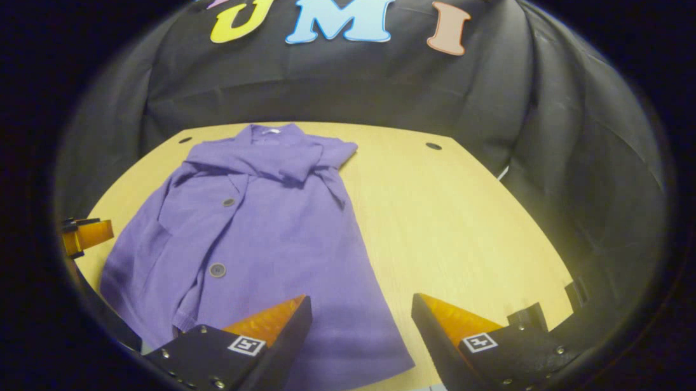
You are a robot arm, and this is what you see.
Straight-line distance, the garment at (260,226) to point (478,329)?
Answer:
Around 9.8 inches
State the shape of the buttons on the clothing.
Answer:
The buttons are round.
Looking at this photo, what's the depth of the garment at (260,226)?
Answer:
Around 9.4 inches
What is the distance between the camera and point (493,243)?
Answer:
Around 9.9 inches
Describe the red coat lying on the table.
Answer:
The coat is purple, not red.
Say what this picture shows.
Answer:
A purple coat with its sleeves folded across it lies on a light wooden table, with black and orange gripper fingers in front and colourful letters on a dark curtain behind.
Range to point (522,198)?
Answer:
Around 21.5 inches
